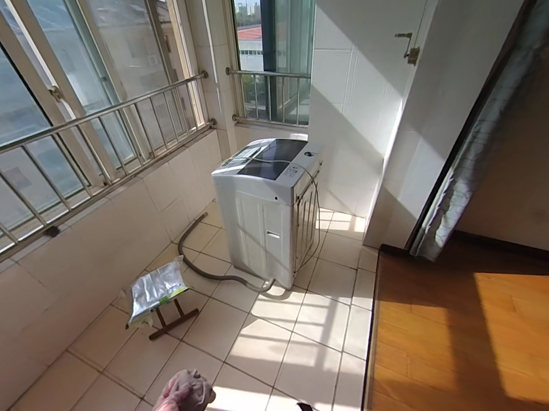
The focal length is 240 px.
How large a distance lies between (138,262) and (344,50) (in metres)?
2.042

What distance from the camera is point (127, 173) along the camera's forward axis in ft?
5.168

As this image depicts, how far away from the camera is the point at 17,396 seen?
123.2cm

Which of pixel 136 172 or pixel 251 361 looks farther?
pixel 136 172

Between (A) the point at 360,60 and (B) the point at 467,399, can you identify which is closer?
(B) the point at 467,399

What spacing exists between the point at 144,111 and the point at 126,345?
146.5 centimetres

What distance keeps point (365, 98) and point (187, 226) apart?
179.3cm

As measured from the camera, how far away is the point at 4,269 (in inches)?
43.59

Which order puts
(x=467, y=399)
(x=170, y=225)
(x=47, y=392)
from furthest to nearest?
(x=170, y=225)
(x=47, y=392)
(x=467, y=399)

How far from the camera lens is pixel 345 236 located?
2.070m

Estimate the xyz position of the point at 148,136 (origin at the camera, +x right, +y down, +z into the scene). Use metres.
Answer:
(-0.876, -0.480, 1.666)

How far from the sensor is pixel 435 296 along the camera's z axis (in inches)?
61.69

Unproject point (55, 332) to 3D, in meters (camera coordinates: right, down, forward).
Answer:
(-1.245, 0.722, 1.360)

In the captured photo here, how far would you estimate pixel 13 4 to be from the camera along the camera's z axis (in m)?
0.970

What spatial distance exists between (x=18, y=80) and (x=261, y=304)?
1.676 m

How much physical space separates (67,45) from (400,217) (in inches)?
86.37

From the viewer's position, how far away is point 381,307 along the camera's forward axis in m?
1.530

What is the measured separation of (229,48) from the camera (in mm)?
1919

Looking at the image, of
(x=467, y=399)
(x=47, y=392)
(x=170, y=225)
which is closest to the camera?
(x=467, y=399)

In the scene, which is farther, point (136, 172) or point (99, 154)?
point (136, 172)

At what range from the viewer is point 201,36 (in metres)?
1.799

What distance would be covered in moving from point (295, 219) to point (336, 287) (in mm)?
809

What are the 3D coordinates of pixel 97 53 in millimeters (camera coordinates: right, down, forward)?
(-960, -827, 1296)
